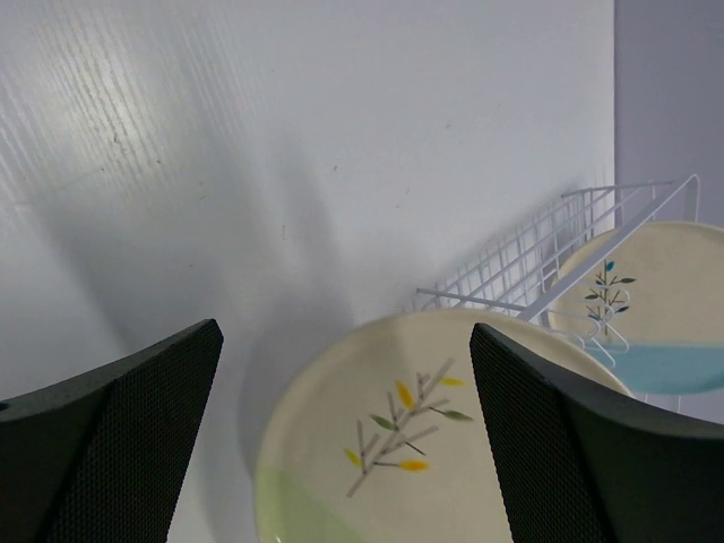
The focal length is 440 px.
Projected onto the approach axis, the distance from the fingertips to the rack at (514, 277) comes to 8.4 inches.
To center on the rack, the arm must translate right.
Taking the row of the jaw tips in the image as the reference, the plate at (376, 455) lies below it.
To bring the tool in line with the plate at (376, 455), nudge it right.
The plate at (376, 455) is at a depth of 8.6 inches.
